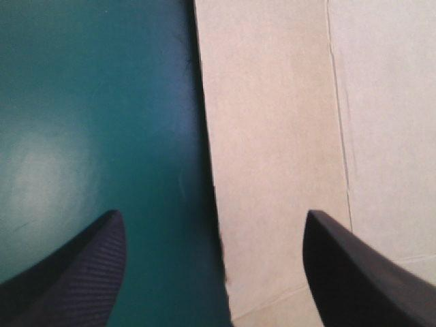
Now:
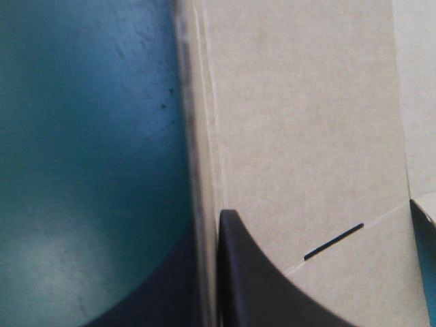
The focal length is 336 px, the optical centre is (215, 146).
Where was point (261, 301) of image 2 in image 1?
on the gripper
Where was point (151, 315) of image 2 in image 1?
on the gripper
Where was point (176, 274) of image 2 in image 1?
on the gripper
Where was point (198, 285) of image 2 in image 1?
on the gripper
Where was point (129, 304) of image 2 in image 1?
on the gripper
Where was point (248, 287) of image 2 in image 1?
on the gripper
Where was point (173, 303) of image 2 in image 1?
on the gripper
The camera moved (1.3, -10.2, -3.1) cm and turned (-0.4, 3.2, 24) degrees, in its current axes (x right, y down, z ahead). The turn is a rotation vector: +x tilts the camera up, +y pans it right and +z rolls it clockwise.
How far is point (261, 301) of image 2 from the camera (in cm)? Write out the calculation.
Same point in image 1: it moves with the camera, so can't triangulate
Estimated depth: about 6.6 cm
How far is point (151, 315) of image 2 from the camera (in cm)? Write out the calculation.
Same point in image 1: it moves with the camera, so can't triangulate
Estimated depth: about 6.0 cm
